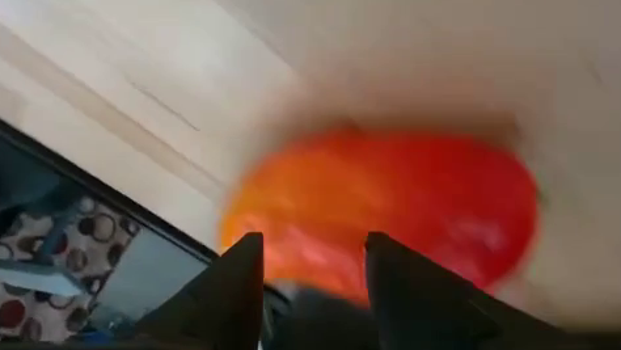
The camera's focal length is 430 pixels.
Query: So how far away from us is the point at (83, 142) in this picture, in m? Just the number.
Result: 0.233
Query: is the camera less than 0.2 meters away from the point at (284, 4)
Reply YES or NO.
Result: YES
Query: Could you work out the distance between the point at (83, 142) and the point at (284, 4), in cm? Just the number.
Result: 16.5
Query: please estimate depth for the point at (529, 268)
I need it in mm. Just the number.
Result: 185
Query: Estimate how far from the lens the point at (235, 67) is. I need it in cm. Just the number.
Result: 15.2
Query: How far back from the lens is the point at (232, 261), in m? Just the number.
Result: 0.084
